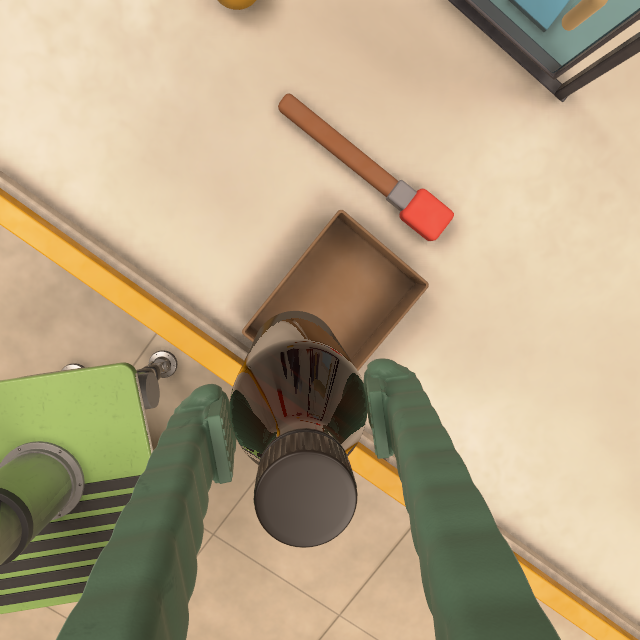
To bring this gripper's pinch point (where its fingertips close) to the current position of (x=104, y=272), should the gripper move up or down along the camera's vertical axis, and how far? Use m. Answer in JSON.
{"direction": "up", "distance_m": 0.106}

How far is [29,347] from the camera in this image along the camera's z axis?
4.861 ft

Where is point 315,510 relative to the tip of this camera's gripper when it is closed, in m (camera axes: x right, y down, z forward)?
(0.009, 0.013, -0.090)

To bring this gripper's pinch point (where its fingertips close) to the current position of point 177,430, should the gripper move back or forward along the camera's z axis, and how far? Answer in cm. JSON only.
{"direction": "back", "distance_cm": 4.5}

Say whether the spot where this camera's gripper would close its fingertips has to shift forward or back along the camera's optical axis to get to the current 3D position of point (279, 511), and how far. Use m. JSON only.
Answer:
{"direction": "back", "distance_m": 0.090}

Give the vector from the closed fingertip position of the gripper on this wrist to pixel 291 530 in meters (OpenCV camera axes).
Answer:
(0.002, 0.020, -0.089)

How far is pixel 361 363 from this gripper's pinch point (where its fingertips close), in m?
0.332

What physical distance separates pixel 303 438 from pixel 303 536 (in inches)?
1.22

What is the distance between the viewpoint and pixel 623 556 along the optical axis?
673 mm

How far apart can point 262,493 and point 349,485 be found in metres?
0.028

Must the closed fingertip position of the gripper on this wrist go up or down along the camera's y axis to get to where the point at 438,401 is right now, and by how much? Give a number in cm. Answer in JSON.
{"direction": "down", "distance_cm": 7.0}

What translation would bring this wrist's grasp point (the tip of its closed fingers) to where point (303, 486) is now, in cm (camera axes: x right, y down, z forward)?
(0.5, 0.5, -9.1)

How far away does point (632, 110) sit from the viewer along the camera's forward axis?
0.581 metres

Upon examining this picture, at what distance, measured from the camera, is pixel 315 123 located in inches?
21.50

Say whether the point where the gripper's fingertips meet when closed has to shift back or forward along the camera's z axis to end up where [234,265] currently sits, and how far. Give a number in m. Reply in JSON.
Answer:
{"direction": "forward", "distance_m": 0.355}

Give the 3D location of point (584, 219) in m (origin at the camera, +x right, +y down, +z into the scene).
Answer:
(0.370, -0.141, 0.598)

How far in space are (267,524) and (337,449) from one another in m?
0.033

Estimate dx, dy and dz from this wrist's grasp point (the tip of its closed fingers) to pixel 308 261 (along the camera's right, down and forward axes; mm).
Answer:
(-5, -128, 355)

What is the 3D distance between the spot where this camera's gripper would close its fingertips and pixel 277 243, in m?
0.388

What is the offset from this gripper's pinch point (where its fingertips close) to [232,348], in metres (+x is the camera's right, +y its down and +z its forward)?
(-0.105, -0.011, 0.340)
